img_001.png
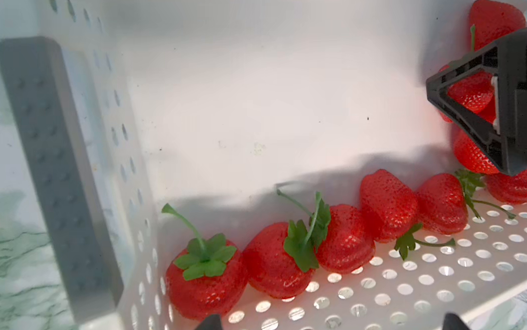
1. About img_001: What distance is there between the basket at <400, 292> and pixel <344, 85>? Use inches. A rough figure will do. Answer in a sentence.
The distance of the basket at <400, 292> from pixel <344, 85> is about 5 inches.
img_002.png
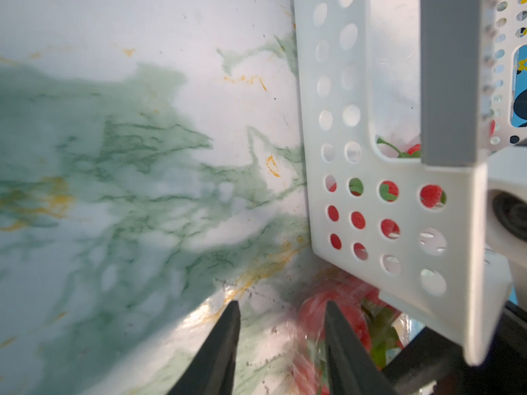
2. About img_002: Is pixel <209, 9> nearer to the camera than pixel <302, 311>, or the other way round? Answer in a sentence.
The nearer to the camera, of pixel <302, 311> and pixel <209, 9>, is pixel <209, 9>.
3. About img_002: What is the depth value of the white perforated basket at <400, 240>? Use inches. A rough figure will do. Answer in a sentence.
Relative to the camera, the white perforated basket at <400, 240> sits at a depth of 4 inches.
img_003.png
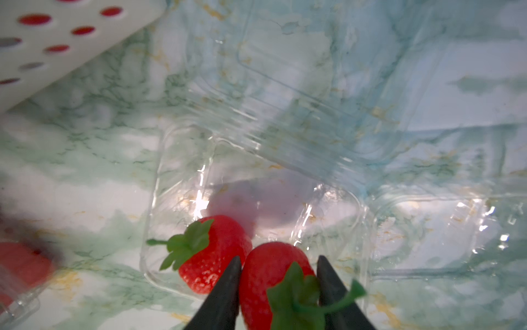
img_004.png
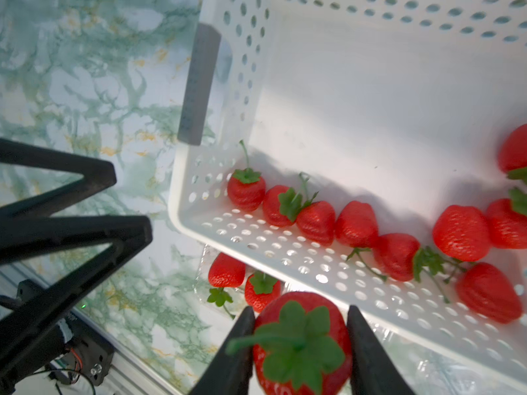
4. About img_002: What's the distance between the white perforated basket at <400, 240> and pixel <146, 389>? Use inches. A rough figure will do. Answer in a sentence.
The white perforated basket at <400, 240> and pixel <146, 389> are 5 inches apart.
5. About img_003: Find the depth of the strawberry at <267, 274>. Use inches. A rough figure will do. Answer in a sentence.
Relative to the camera, the strawberry at <267, 274> sits at a depth of 3 inches.
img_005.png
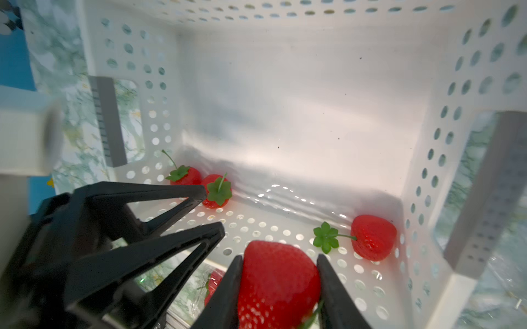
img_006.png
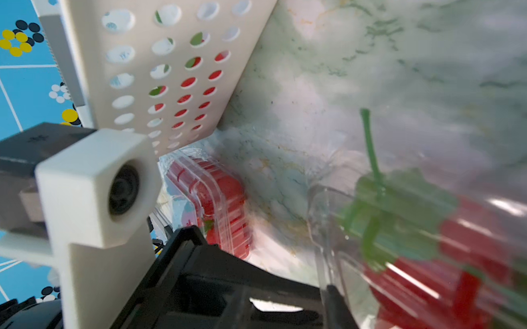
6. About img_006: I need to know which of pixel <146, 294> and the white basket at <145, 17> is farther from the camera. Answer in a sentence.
Between pixel <146, 294> and the white basket at <145, 17>, the one lying at greater depth is pixel <146, 294>.
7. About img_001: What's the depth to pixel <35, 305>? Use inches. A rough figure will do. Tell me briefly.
In camera coordinates, pixel <35, 305> has a depth of 8 inches.
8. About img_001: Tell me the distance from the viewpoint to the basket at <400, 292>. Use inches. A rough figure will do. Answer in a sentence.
Seen from the camera, the basket at <400, 292> lies at a depth of 7 inches.
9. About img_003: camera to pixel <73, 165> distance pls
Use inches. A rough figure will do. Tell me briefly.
Pixel <73, 165> sits 5 inches from the camera.
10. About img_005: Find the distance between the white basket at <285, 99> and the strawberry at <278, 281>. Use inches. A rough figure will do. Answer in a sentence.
A string stretched from the white basket at <285, 99> to the strawberry at <278, 281> would measure 6 inches.
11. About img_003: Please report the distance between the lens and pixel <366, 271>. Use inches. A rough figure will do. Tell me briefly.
Pixel <366, 271> appears at a camera distance of 5 inches.
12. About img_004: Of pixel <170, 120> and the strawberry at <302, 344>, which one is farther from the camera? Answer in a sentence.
Comparing the strawberry at <302, 344> with pixel <170, 120>, the object at greater depth is pixel <170, 120>.
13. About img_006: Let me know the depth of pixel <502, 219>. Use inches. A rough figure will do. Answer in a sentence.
The distance from the camera to pixel <502, 219> comes out to 3 inches.
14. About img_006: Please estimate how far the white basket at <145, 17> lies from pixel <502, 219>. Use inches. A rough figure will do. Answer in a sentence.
The actual distance between the white basket at <145, 17> and pixel <502, 219> is close to 5 inches.
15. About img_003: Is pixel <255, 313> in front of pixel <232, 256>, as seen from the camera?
yep
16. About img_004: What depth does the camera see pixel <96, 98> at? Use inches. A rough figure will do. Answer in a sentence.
As far as I can tell, pixel <96, 98> is 12 inches from the camera.
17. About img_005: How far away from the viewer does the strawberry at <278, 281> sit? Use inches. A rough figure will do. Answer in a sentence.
From the lens, the strawberry at <278, 281> is about 3 inches away.
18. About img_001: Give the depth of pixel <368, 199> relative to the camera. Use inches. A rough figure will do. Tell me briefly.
Pixel <368, 199> lies at roughly 8 inches from the camera.
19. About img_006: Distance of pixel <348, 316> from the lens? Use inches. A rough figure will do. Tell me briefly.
The camera sees pixel <348, 316> at a depth of 3 inches.
